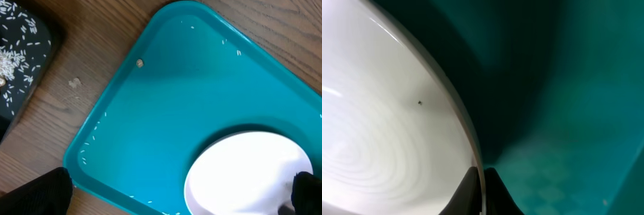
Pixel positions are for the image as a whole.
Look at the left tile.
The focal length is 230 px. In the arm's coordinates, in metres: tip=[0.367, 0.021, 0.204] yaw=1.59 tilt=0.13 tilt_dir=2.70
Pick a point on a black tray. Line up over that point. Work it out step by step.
Black tray: pixel (33, 75)
Going straight down, the gripper lands at: (172, 70)
Offset right in the image ≈ -0.172 m
Offset up in the image ≈ -0.006 m
Image right, in the arm's axes = (cos(yaw), sin(yaw)) = (cos(1.59), sin(1.59)) = (-0.019, 1.000)
Image up, in the arm's axes = (-sin(yaw), cos(yaw)) = (-1.000, -0.019)
Move = offset right × image right + offset up × image up = -0.172 × (-0.019, 1.000) + (-0.006) × (-1.000, -0.019) = (0.009, -0.172) m
New position = tip + move = (0.367, 0.021) + (0.009, -0.172) = (0.376, -0.151) m
Distance to move = √(0.009² + (-0.172)²) = 0.172 m
Lined up to begin with (within 0.02 m)? 0.172 ≥ 0.02, so no
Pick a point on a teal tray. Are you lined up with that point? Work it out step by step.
Teal tray: pixel (168, 98)
Going straight down, the gripper lands at: (172, 70)
Offset right in the image ≈ -0.007 m
Offset up in the image ≈ -0.038 m
Image right, in the arm's axes = (cos(yaw), sin(yaw)) = (cos(1.59), sin(1.59)) = (-0.019, 1.000)
Image up, in the arm's axes = (-sin(yaw), cos(yaw)) = (-1.000, -0.019)
Move = offset right × image right + offset up × image up = -0.007 × (-0.019, 1.000) + (-0.038) × (-1.000, -0.019) = (0.038, -0.006) m
New position = tip + move = (0.367, 0.021) + (0.038, -0.006) = (0.405, 0.015) m
Distance to move = √(0.038² + (-0.006)²) = 0.038 m
Lined up (within 0.02 m)? 0.038 ≥ 0.02, so no
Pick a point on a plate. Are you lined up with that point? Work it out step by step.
Plate: pixel (246, 176)
Going straight down, the gripper lands at: (172, 70)
Offset right in the image ≈ 0.110 m
Offset up in the image ≈ -0.165 m
Image right, in the arm's axes = (cos(yaw), sin(yaw)) = (cos(1.59), sin(1.59)) = (-0.019, 1.000)
Image up, in the arm's axes = (-sin(yaw), cos(yaw)) = (-1.000, -0.019)
Move = offset right × image right + offset up × image up = 0.110 × (-0.019, 1.000) + (-0.165) × (-1.000, -0.019) = (0.163, 0.113) m
New position = tip + move = (0.367, 0.021) + (0.163, 0.113) = (0.530, 0.134) m
Distance to move = √(0.163² + 0.113²) = 0.198 m
Lined up (within 0.02 m)? 0.198 ≥ 0.02, so no
